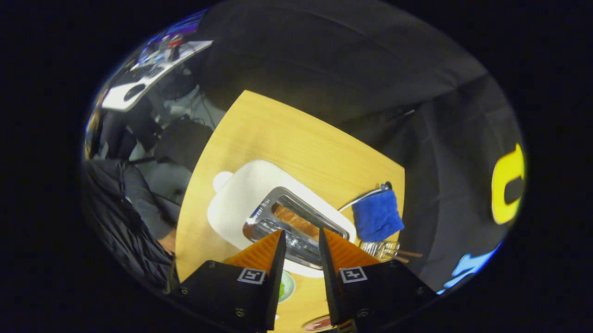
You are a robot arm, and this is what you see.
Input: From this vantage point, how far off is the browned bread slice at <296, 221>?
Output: 18.6 centimetres
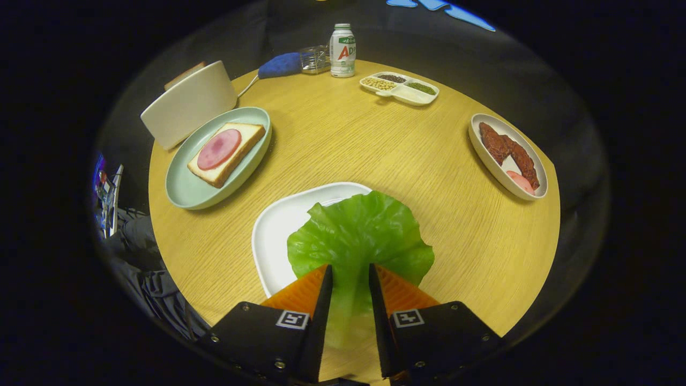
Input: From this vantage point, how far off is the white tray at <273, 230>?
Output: 16.3 centimetres
